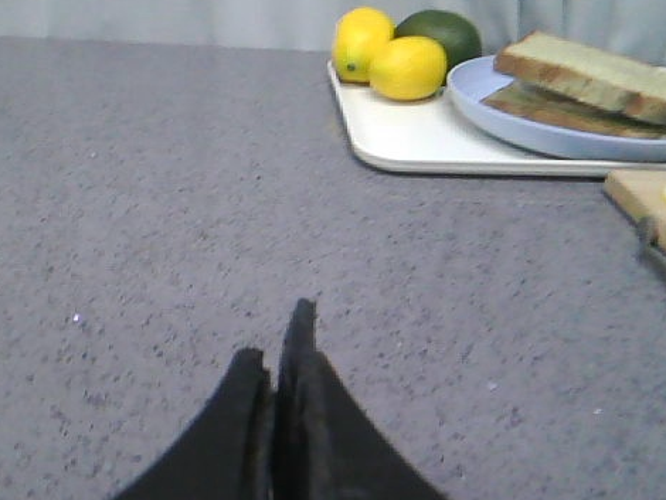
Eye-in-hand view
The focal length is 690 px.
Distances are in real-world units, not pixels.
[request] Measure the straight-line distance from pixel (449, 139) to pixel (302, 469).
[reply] Between pixel (449, 139) and pixel (302, 469), the distance is 495 mm.
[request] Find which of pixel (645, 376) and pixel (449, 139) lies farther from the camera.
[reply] Comparing pixel (449, 139) and pixel (645, 376), the more distant object is pixel (449, 139).
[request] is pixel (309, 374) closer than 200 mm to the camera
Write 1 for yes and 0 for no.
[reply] 1
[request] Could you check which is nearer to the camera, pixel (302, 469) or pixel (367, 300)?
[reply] Looking at pixel (302, 469) and pixel (367, 300), what sits nearer the lens is pixel (302, 469).
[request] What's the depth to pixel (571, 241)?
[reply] The depth of pixel (571, 241) is 433 mm.
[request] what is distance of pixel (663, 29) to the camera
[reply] From the lens, pixel (663, 29) is about 822 mm away.
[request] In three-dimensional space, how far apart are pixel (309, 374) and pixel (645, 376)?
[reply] A string stretched from pixel (309, 374) to pixel (645, 376) would measure 263 mm.
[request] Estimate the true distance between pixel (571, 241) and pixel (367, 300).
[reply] Pixel (571, 241) and pixel (367, 300) sit about 150 mm from each other.
